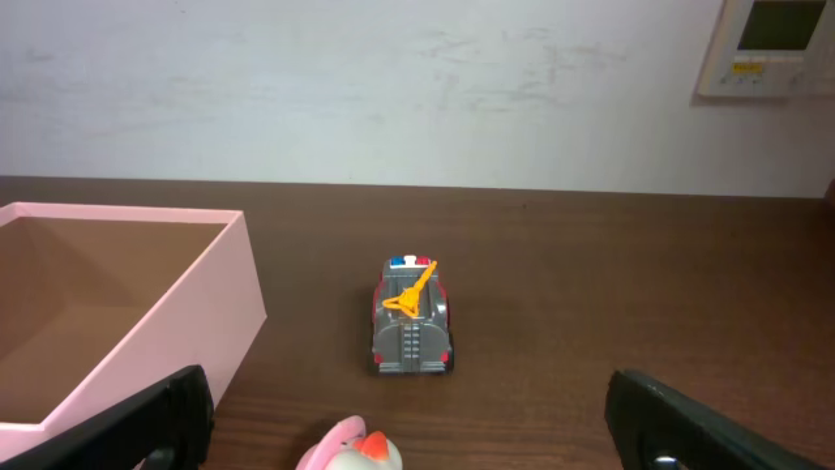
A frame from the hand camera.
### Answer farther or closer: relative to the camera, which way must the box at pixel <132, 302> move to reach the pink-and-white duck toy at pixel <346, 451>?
closer

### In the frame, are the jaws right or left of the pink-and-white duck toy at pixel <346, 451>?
right

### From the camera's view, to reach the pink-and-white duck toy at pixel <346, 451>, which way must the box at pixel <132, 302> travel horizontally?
right

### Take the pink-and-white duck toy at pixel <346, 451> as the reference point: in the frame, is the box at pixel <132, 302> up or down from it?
up

